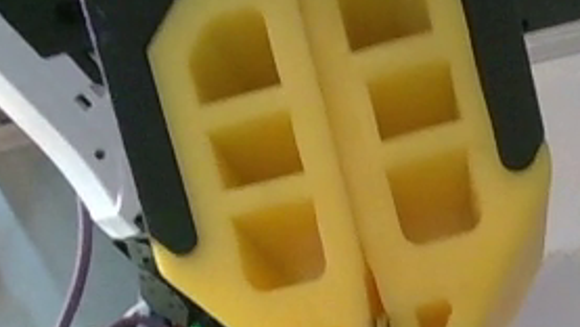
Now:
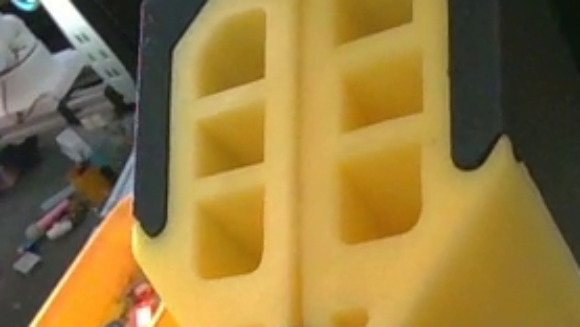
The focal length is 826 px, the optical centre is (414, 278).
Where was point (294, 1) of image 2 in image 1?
moved
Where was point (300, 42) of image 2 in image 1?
moved
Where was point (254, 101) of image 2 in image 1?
moved
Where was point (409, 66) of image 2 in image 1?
moved
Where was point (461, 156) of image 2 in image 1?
moved
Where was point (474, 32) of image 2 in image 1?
moved
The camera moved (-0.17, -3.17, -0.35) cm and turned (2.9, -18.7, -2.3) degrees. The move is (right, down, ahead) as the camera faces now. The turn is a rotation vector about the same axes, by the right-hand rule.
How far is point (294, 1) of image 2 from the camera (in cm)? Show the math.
Match in image 1: it moved, so can't triangulate
Depth ≈ 9.8 cm
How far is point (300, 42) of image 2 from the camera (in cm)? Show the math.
Match in image 1: it moved, so can't triangulate
Depth ≈ 9.7 cm
